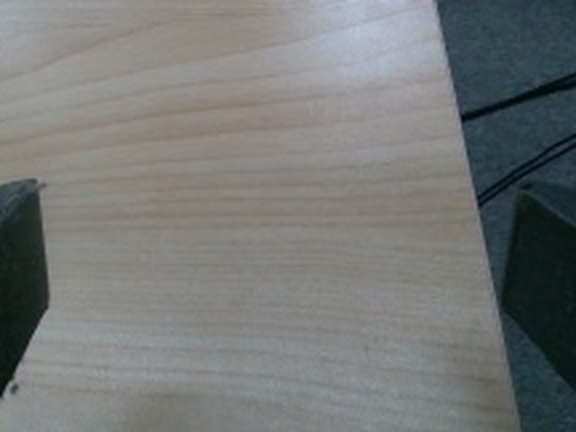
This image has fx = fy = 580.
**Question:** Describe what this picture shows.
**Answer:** A bare, light wood-grain surface lies between two dark gripper fingers, with dark cables over a grey floor on the right.

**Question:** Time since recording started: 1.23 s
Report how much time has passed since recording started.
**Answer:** 1.23 s have passed since recording started.

**Question:** Say which is nearer to the lens: the spot at (377, 308) or the spot at (388, 68).
**Answer:** spot at (377, 308)

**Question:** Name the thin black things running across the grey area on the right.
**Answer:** Black cables

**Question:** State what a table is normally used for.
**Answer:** It is used for putting things on, working at or eating at.

